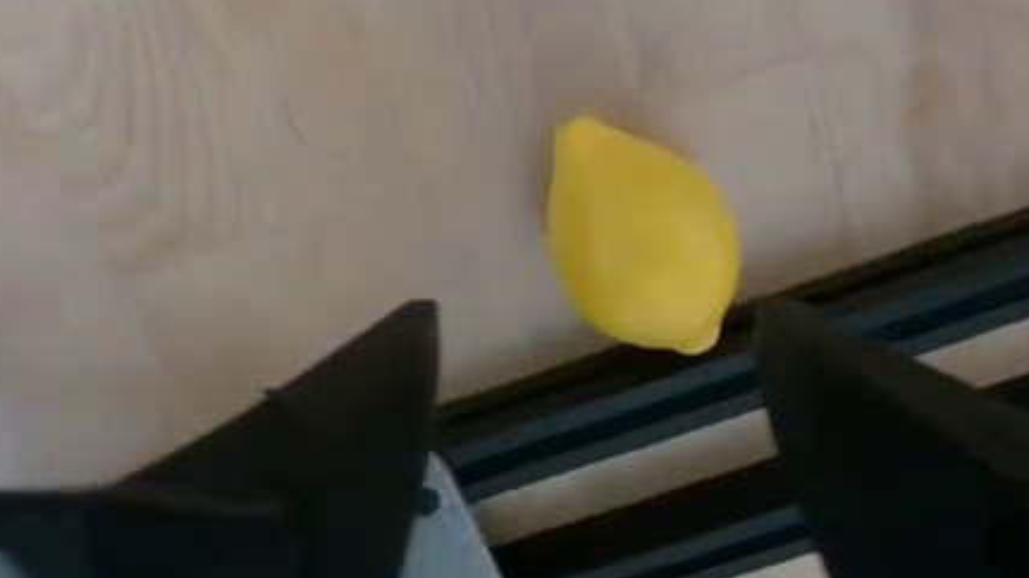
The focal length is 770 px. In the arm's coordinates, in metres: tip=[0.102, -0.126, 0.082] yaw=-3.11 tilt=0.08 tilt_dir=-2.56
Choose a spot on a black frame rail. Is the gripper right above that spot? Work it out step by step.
Black frame rail: at (901, 326)
Where the gripper would land: (547, 180)
Offset right in the picture ≈ 0.093 m
Offset up in the picture ≈ -0.042 m
Picture right, in the arm's axes = (cos(yaw), sin(yaw)) = (cos(-3.11), sin(-3.11)) = (-1.000, -0.032)
Picture up, in the arm's axes = (-sin(yaw), cos(yaw)) = (0.032, -1.000)
Move = offset right · picture right + offset up · picture up = 0.093 · (-1.000, -0.032) + (-0.042) · (0.032, -1.000) = (-0.094, 0.039) m
New position = tip + move = (0.102, -0.126) + (-0.094, 0.039) = (0.008, -0.087) m
Length of the move = √((-0.094)² + 0.039²) = 0.102 m
Lined up (within 0.02 m)? 0.102 ≥ 0.02, so no
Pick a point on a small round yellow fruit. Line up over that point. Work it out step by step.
Small round yellow fruit: at (643, 232)
Where the gripper would land: (547, 180)
Offset right in the picture ≈ 0.019 m
Offset up in the picture ≈ -0.008 m
Picture right, in the arm's axes = (cos(yaw), sin(yaw)) = (cos(-3.11), sin(-3.11)) = (-1.000, -0.032)
Picture up, in the arm's axes = (-sin(yaw), cos(yaw)) = (0.032, -1.000)
Move = offset right · picture right + offset up · picture up = 0.019 · (-1.000, -0.032) + (-0.008) · (0.032, -1.000) = (-0.019, 0.007) m
New position = tip + move = (0.102, -0.126) + (-0.019, 0.007) = (0.083, -0.119) m
Length of the move = √((-0.019)² + 0.007²) = 0.02025 m
Lined up already (within 0.02 m)? 0.02025 ≥ 0.02, so no
